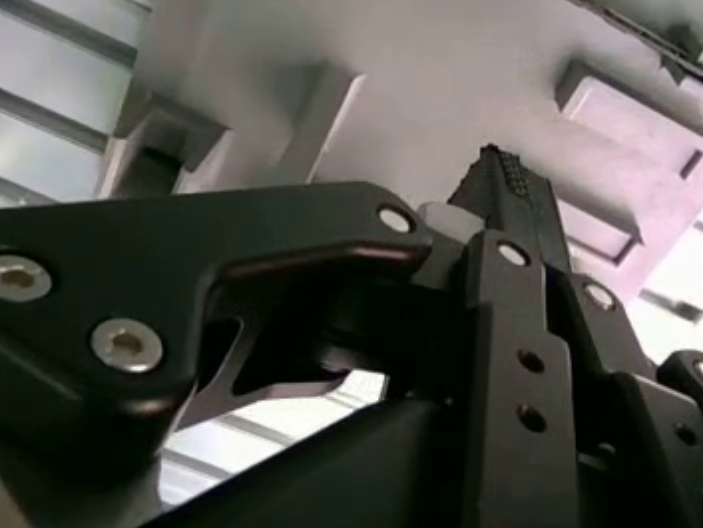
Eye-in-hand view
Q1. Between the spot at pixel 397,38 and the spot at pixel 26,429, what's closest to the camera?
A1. spot at pixel 26,429

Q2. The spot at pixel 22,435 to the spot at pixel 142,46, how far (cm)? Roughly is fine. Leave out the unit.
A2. 24

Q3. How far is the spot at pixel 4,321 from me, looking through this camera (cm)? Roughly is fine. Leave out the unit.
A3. 8

